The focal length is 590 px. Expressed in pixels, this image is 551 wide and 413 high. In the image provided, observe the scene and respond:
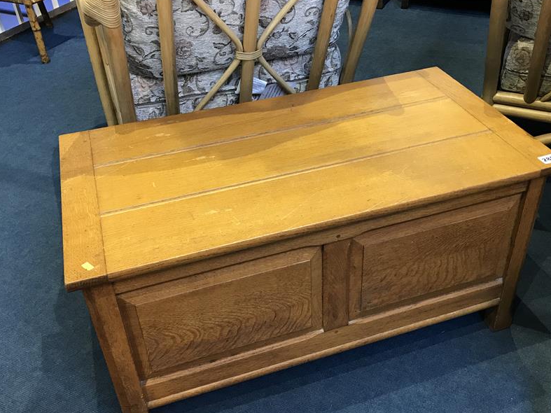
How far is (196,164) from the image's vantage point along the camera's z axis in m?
1.21

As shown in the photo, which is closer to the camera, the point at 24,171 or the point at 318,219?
the point at 318,219

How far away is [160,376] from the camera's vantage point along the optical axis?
1178 mm

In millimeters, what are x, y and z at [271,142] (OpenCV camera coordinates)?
(-9, -137, 1264)

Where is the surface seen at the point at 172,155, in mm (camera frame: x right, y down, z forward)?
(-214, -107, 1236)

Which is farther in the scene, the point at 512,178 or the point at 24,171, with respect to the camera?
the point at 24,171

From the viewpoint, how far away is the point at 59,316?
154cm

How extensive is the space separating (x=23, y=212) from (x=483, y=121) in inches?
55.1

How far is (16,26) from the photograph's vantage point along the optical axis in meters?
3.05

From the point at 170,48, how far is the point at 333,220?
582mm

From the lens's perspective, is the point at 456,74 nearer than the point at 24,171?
No

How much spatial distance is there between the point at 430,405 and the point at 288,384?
1.04 ft

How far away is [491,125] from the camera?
1291 millimetres

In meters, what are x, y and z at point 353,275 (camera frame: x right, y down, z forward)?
(0.16, 0.14, 1.19)

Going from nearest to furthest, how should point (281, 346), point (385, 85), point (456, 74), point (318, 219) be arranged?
point (318, 219), point (281, 346), point (385, 85), point (456, 74)

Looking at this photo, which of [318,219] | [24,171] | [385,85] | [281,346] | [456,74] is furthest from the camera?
[456,74]

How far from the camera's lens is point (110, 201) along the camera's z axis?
1.11 meters

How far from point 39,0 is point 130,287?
2.10 m

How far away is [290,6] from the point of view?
1.39m

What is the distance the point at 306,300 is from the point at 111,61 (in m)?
0.68

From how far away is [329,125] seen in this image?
131 cm

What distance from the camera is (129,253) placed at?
0.99 m

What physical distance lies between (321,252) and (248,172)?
213 millimetres
